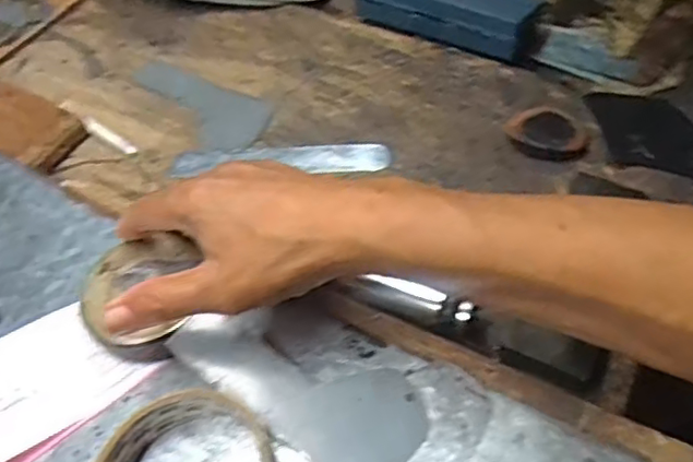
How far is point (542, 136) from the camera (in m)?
0.480
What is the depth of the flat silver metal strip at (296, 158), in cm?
48.9
